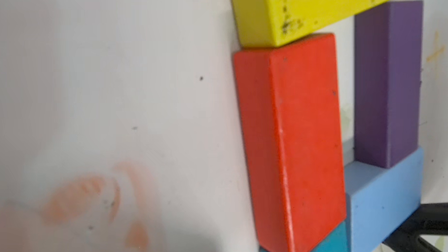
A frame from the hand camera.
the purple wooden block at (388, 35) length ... 6.0 cm.
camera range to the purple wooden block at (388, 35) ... 11.8 cm.
